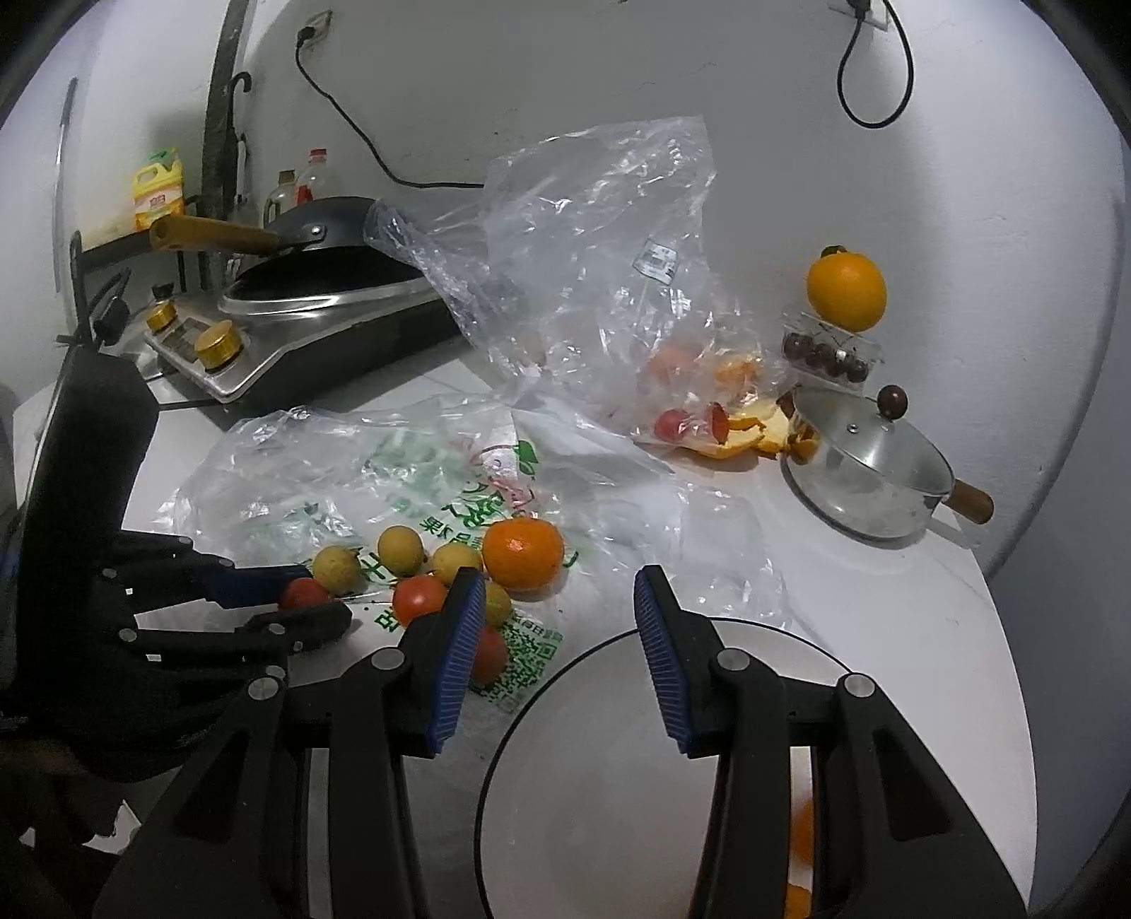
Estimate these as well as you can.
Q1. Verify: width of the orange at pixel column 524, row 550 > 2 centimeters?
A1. Yes.

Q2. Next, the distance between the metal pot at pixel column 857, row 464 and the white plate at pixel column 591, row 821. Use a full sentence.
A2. The 3D distance between the metal pot at pixel column 857, row 464 and the white plate at pixel column 591, row 821 comes to 28 centimeters.

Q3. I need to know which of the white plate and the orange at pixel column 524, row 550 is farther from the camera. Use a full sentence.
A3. Out of the white plate and the orange at pixel column 524, row 550, the one further from the camera is the orange.

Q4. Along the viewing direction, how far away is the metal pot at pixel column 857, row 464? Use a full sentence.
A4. In this image, the depth of the metal pot at pixel column 857, row 464 is roughly 26 centimeters.

